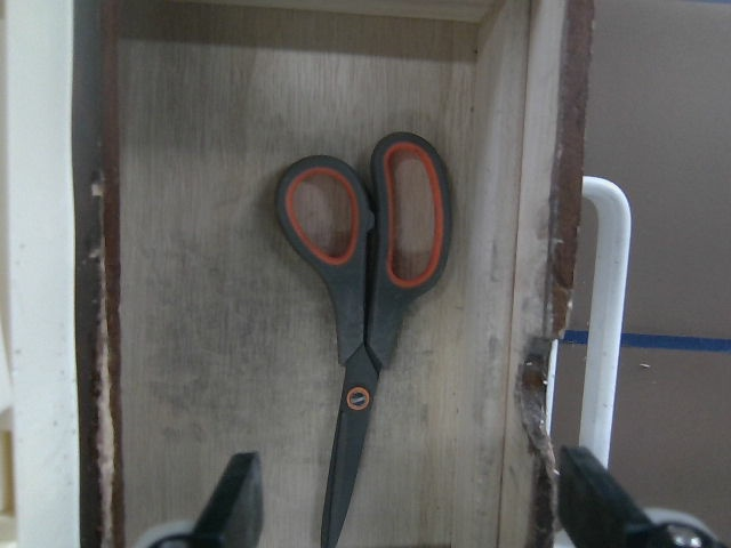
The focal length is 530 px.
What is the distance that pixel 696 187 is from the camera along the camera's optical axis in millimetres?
367

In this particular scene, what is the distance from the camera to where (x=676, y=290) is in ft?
1.23

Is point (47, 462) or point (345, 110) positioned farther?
point (345, 110)

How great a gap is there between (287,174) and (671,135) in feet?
0.93

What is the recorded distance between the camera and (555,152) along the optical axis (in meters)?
0.18

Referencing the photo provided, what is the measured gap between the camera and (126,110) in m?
0.23

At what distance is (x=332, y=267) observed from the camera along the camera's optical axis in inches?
9.17

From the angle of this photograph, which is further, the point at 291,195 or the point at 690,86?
the point at 690,86

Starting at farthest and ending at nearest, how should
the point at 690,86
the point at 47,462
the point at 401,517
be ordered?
the point at 690,86 → the point at 401,517 → the point at 47,462

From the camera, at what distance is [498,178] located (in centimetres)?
21.7

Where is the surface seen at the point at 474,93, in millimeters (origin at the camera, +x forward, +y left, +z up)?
(238, -48, 82)

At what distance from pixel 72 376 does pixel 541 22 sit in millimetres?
191

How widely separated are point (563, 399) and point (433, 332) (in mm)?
182

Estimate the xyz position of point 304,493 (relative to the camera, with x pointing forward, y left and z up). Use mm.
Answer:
(249, 29, -102)

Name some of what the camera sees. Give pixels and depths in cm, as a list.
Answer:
- scissors (367, 284): 23.7 cm

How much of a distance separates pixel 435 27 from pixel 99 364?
190 mm

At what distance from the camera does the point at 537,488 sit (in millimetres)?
188

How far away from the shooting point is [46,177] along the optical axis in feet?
0.45
